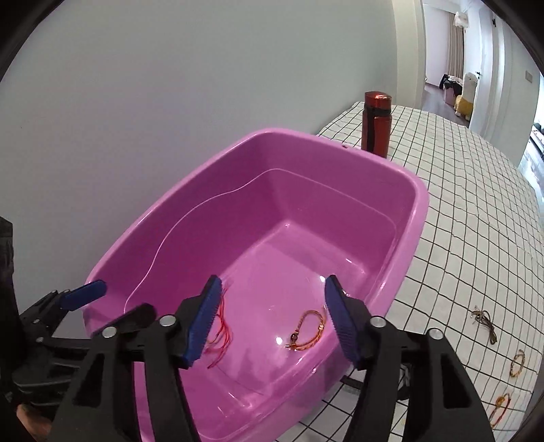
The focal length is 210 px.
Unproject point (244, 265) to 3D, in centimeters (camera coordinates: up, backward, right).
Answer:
(-5.9, -36.4, -4.9)

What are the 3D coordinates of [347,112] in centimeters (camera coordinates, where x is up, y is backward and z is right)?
(45.8, -67.0, 28.7)

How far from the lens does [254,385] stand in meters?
0.241

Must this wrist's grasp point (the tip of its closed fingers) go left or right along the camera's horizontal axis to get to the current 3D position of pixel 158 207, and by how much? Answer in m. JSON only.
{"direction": "left", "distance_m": 0.138}

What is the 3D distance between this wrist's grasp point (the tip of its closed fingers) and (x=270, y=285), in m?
0.211

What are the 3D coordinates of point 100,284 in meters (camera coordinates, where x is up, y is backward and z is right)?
(-0.055, -0.158, -0.180)

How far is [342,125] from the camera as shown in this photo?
0.611 m

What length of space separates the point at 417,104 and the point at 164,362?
7.617ft

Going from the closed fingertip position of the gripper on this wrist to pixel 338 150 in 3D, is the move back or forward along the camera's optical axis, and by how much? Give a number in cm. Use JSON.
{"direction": "forward", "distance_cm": 9.4}

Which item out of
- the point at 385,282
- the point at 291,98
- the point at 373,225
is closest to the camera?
the point at 385,282

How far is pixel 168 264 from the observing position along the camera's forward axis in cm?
26.4

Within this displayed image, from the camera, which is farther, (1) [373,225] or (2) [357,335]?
(1) [373,225]

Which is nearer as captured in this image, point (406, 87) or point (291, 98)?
point (291, 98)

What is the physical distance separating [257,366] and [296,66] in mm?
649

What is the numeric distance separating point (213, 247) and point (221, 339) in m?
0.148

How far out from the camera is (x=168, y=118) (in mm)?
270

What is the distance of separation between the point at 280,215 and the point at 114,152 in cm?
31.0

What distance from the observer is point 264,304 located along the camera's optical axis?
31.6cm

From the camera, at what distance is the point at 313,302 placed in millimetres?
303

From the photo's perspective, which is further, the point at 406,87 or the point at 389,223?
the point at 406,87

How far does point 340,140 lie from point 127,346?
0.642m

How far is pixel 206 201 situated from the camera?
0.272 metres

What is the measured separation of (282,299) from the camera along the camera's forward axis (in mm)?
317

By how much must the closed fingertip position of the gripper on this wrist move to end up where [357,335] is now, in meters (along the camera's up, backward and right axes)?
(-0.005, 0.058, 0.033)

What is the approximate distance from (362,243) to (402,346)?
0.244 metres

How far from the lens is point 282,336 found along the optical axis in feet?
0.918

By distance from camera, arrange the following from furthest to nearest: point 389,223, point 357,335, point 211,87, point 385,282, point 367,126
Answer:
point 367,126
point 211,87
point 389,223
point 385,282
point 357,335
